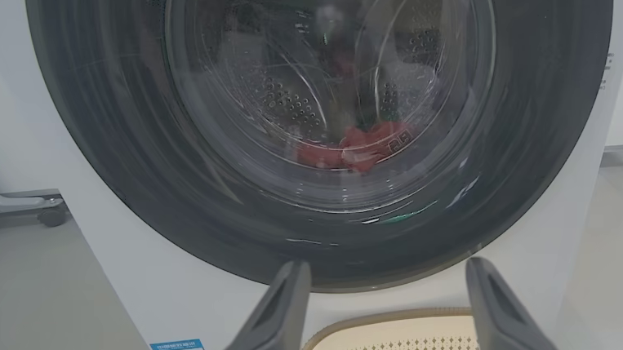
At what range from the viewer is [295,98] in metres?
0.452

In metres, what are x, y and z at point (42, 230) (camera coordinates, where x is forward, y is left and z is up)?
(1.097, 0.665, -0.142)

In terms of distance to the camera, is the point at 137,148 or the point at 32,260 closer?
the point at 137,148

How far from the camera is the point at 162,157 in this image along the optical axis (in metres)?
0.390

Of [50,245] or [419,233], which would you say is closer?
[419,233]

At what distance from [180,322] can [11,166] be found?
0.804 m

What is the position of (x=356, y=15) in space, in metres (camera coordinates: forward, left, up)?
(0.402, -0.044, 0.156)

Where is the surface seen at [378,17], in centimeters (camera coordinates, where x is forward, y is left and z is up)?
(39.9, -6.6, 15.4)

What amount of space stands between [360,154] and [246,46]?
173 mm

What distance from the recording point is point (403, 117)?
1.470ft

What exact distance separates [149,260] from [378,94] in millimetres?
308

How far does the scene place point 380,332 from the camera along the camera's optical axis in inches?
19.57

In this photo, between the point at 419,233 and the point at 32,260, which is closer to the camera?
the point at 419,233

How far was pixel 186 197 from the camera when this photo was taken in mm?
401

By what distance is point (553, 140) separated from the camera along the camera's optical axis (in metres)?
0.348

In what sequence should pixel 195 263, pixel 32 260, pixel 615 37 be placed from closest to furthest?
pixel 615 37, pixel 195 263, pixel 32 260

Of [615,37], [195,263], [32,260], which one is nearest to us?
[615,37]

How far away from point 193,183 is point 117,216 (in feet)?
0.309

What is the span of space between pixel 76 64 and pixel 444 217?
13.30 inches

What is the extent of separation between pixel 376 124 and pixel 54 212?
0.972 m

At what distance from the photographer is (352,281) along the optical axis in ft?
1.396

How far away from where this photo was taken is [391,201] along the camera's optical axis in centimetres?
42.9

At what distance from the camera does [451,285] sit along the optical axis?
0.478m
